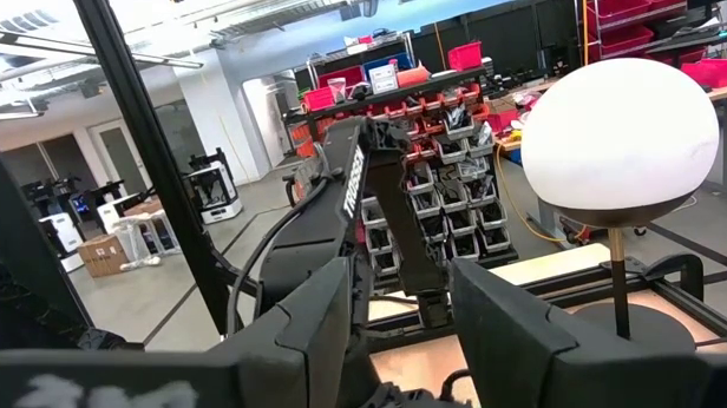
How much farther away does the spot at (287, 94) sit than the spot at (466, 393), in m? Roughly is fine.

5.1m

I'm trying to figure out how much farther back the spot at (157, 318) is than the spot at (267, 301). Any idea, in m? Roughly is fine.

2.7m

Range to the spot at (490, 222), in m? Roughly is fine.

2.3m

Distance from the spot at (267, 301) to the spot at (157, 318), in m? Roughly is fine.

3.2m

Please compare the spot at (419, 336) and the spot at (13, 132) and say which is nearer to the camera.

The spot at (419, 336)

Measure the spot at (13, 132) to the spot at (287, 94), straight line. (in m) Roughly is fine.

3.6m

